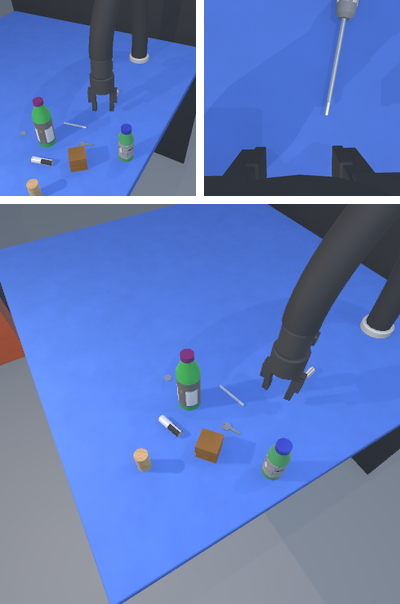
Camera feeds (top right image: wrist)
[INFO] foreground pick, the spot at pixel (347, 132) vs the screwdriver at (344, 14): screwdriver at (344, 14)
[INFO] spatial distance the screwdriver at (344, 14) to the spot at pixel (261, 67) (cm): 7.3
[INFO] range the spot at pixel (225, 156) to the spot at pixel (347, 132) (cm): 10.3
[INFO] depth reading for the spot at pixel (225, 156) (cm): 16.6
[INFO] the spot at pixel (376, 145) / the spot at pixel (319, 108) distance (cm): 5.8
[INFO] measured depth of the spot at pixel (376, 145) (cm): 16.7
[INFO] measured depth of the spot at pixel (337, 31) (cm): 15.5
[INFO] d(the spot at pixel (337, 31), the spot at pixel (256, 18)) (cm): 6.3
